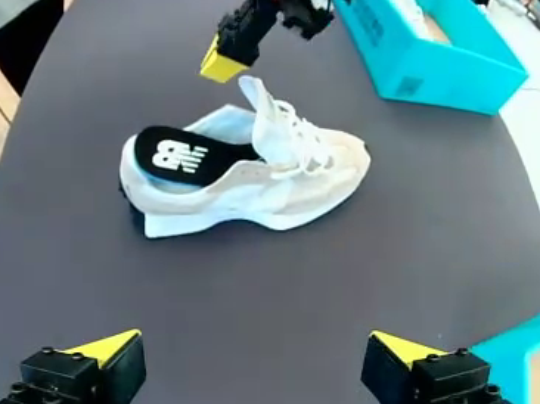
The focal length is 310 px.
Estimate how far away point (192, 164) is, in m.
0.292
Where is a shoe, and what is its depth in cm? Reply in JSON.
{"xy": [263, 167], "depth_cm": 28.3}
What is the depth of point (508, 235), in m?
0.396
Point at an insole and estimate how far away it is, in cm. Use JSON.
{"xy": [171, 155], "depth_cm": 27.9}
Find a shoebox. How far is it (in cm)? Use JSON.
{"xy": [469, 71], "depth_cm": 38.1}
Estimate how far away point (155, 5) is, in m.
0.528
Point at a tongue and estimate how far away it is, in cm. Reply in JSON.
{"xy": [270, 130], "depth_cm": 27.3}
